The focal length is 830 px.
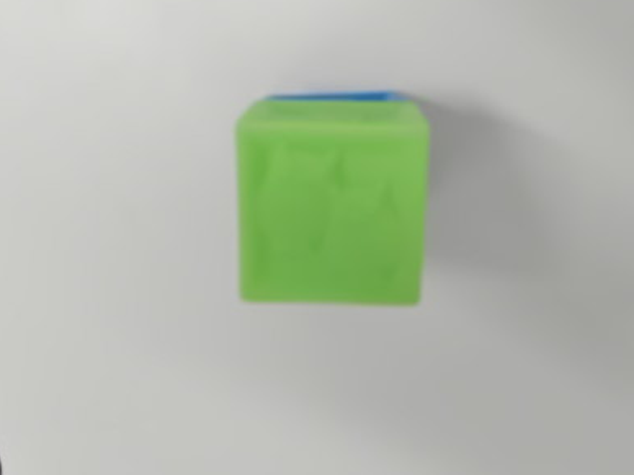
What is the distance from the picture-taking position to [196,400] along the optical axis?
365 millimetres

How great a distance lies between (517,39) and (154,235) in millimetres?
167

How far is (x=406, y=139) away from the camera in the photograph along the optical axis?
0.764 ft

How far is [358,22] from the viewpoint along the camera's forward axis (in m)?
0.33

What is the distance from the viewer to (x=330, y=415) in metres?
0.36

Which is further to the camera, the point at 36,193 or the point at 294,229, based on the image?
the point at 36,193

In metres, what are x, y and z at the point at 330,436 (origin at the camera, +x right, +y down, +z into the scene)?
(0.006, 0.089, 0.367)

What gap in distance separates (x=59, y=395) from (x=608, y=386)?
240mm

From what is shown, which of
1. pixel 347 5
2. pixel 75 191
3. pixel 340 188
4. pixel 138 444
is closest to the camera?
pixel 340 188

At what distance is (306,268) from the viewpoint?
24.2cm

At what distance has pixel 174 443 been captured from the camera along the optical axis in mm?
371

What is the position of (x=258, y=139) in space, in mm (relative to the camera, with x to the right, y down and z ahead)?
(-16, -27, 233)

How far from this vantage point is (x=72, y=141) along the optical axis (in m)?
0.34

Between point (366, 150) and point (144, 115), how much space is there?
0.442 ft

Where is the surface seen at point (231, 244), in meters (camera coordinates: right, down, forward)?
(-0.036, 0.003, 0.348)

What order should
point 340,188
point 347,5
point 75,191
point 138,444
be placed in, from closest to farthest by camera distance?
point 340,188
point 347,5
point 75,191
point 138,444

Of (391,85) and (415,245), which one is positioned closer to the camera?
(415,245)

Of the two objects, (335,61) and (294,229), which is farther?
(335,61)

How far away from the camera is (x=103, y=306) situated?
1.169ft

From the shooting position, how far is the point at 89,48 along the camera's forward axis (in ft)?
1.09

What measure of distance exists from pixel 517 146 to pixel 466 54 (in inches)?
1.66

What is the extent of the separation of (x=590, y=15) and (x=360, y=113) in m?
0.12

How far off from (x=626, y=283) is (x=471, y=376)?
0.251 feet
